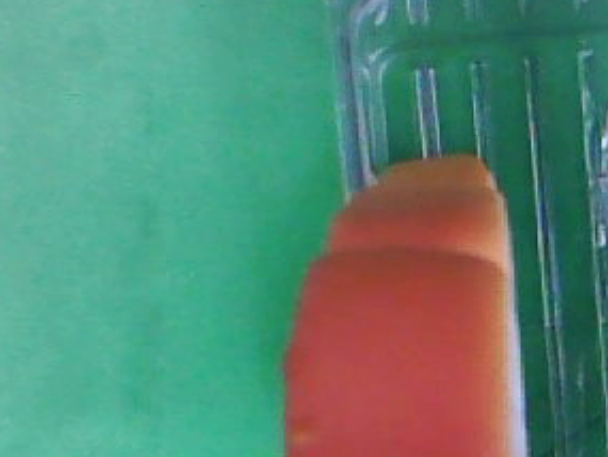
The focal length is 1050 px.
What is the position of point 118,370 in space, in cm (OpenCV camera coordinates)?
(-3.7, 2.9, 21.6)

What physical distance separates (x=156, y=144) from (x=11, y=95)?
29 millimetres

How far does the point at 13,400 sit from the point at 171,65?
7.4 cm

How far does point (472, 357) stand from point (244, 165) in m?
0.131

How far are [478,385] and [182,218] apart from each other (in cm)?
13.4

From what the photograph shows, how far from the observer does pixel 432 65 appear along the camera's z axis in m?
0.210

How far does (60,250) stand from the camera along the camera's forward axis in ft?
0.707

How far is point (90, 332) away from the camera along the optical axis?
0.709 feet

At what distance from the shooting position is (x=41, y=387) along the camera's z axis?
217 millimetres

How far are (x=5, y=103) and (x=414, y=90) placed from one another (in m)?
0.079

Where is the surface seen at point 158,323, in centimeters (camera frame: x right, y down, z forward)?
(-2.9, 1.9, 21.6)

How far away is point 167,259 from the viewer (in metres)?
0.215

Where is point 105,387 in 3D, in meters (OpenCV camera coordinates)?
(-0.040, 0.032, 0.217)

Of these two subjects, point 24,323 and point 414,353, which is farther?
point 24,323

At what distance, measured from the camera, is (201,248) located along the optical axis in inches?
8.44

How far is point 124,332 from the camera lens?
0.216 metres

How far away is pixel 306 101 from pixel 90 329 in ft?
0.206

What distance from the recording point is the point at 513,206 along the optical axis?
211 millimetres

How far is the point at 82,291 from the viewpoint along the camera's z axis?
0.708ft

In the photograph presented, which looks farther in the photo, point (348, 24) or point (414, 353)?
point (348, 24)
